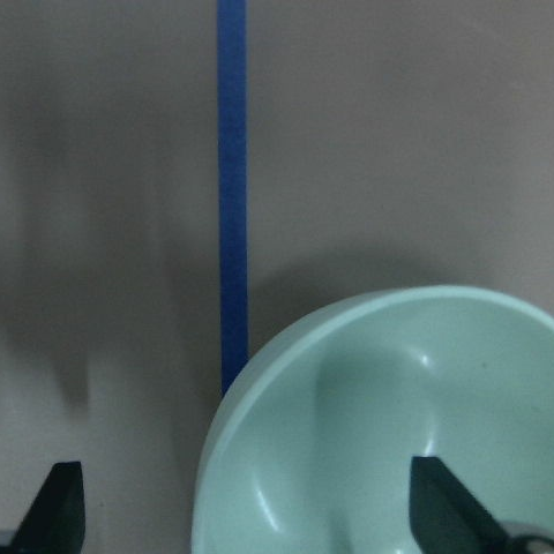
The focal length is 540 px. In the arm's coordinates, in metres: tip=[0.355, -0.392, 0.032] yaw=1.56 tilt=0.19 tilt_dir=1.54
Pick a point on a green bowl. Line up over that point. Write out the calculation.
Green bowl: at (448, 372)
Spot straight below the gripper: (225, 438)
Error right in the image ≈ 0.082 m
Error up in the image ≈ 0.018 m
Image right, in the arm's axes = (cos(yaw), sin(yaw)) = (cos(1.56), sin(1.56)) = (0.011, 1.000)
Image up, in the arm's axes = (-sin(yaw), cos(yaw)) = (-1.000, 0.011)
Move = error right × image right + error up × image up = 0.082 × (0.011, 1.000) + 0.018 × (-1.000, 0.011) = (-0.017, 0.082) m
Goal = tip + move = (0.355, -0.392) + (-0.017, 0.082) = (0.338, -0.310) m
Distance to move = √((-0.017)² + 0.082²) = 0.084 m
Lined up already (within 0.02 m)? 0.084 ≥ 0.02, so no
